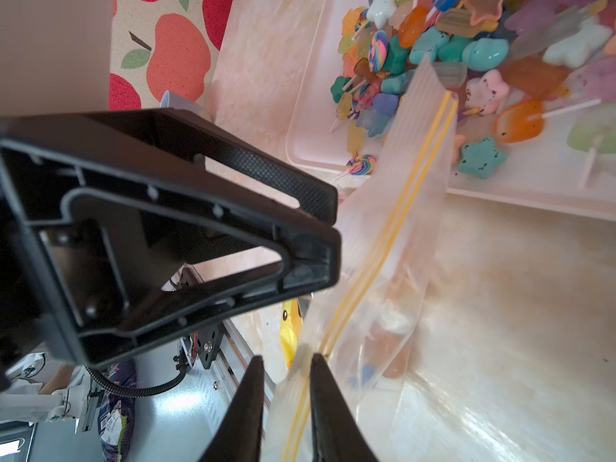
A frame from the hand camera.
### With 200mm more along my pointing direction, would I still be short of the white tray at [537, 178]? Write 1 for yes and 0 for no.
0

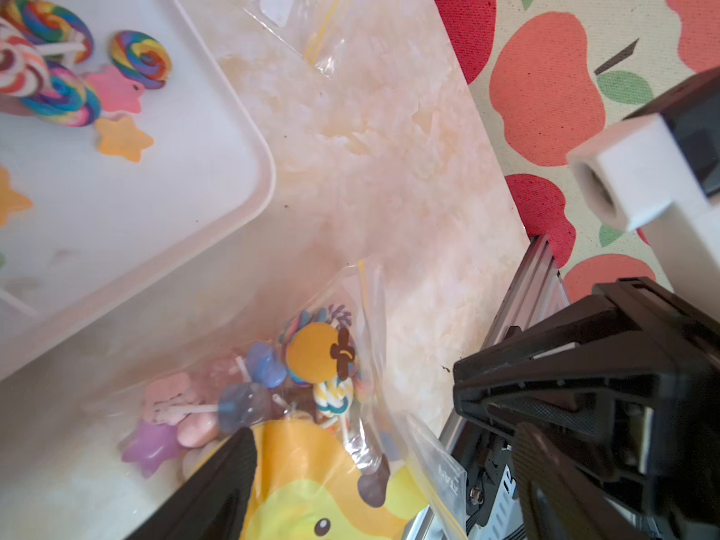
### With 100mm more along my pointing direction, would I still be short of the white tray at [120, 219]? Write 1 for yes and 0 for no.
0

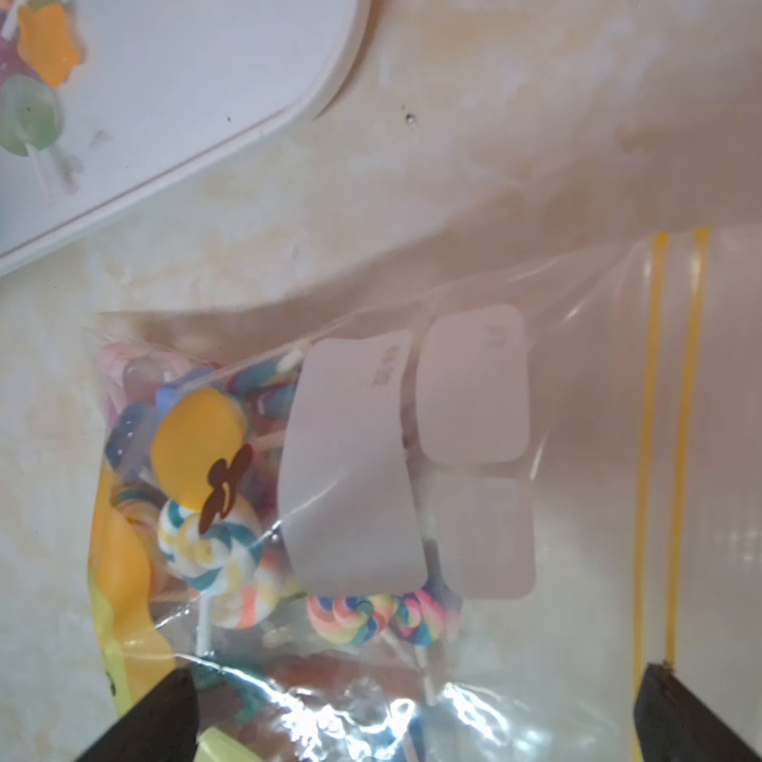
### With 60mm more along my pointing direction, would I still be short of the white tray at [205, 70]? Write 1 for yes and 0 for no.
1

